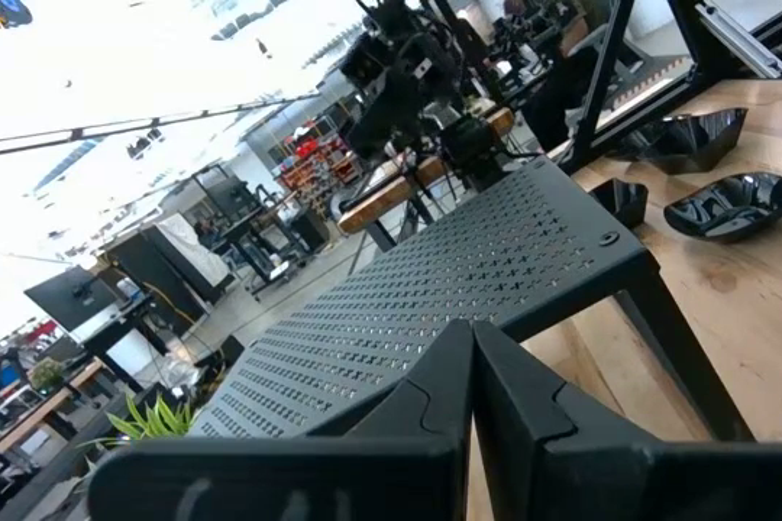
sideways alignment to the small black plate @ [745, 201] (centimeters; use signs: + is right) ... 23.6
the small black plate @ [745, 201] forward separation from the gripper tips along the tool axis (centimeters) ... 27.2
